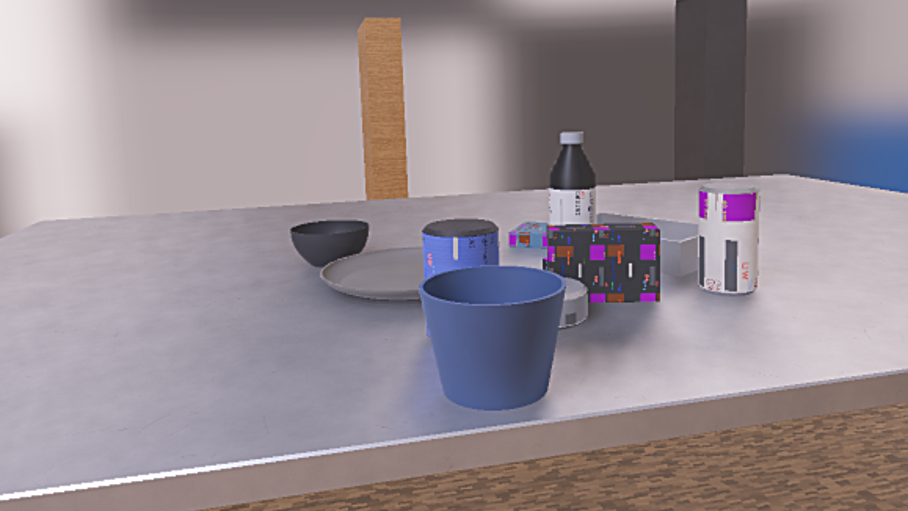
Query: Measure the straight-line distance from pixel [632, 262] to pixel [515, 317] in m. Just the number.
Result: 0.306
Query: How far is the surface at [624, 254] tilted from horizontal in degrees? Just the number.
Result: 90
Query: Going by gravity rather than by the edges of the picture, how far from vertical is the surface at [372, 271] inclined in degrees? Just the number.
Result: 88
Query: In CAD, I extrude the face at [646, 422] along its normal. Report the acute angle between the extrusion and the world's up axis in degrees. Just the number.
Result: 90
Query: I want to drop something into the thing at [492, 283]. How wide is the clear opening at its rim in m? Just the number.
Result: 0.110
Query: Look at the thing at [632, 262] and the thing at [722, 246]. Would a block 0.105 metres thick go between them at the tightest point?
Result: no
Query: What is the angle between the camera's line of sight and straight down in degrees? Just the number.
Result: 77
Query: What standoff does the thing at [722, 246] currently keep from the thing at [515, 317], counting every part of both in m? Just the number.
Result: 0.287
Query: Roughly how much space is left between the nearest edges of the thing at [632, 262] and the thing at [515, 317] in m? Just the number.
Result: 0.170
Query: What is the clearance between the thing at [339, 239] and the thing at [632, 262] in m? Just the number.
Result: 0.293
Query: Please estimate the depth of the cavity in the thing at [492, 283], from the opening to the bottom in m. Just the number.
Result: 0.079
